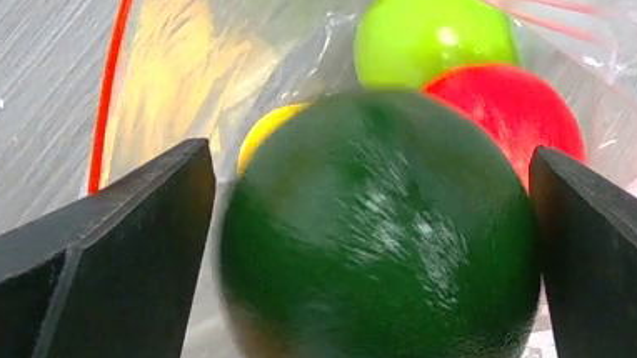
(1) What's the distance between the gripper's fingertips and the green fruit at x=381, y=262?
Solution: 0.041 metres
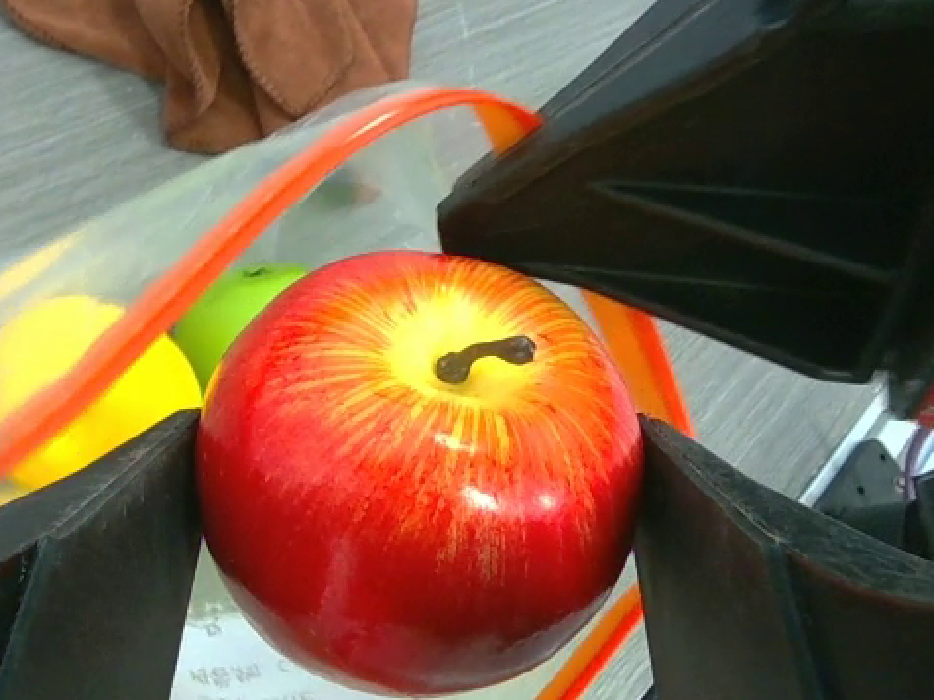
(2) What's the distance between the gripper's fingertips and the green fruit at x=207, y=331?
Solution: 0.186 metres
